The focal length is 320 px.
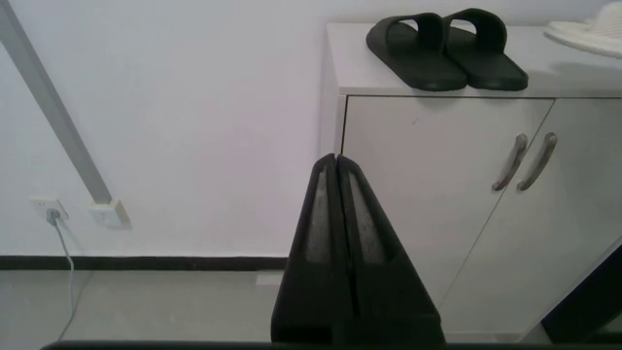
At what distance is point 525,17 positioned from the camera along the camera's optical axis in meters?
0.625

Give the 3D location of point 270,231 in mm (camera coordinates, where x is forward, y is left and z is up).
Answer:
(982, 112, -163)

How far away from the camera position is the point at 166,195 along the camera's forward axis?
2.882 feet

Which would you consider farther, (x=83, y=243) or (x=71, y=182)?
(x=83, y=243)

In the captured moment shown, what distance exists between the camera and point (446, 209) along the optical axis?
0.512 metres

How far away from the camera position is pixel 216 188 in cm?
86.4

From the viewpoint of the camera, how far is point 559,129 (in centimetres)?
42.1

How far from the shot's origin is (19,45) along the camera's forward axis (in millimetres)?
619

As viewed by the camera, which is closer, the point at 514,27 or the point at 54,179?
the point at 514,27

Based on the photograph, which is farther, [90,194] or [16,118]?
[90,194]

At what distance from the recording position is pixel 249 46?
2.096 feet

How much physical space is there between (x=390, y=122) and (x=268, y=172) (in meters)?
0.483

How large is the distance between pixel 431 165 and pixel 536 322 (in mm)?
627

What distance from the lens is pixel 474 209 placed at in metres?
0.516

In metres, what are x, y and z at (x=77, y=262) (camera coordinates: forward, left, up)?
(1.047, 0.765, -0.277)

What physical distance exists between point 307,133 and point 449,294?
1.596 feet

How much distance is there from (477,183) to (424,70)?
20.8cm
